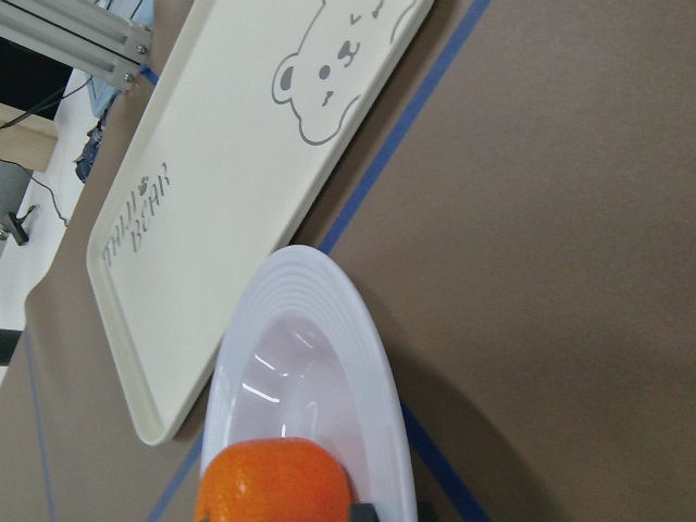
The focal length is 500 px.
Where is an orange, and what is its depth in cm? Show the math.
Location: (269, 479)
Edge pixels: (201, 480), (348, 480)
Size in the image = 348 - 201 = 147 px
Physical size: about 5.8 cm
Depth = focal length * physical size / size in the image = 500 * 5.8 / 147 = 19.7 cm
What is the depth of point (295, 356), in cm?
24.7
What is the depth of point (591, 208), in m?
0.189
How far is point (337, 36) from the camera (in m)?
0.311
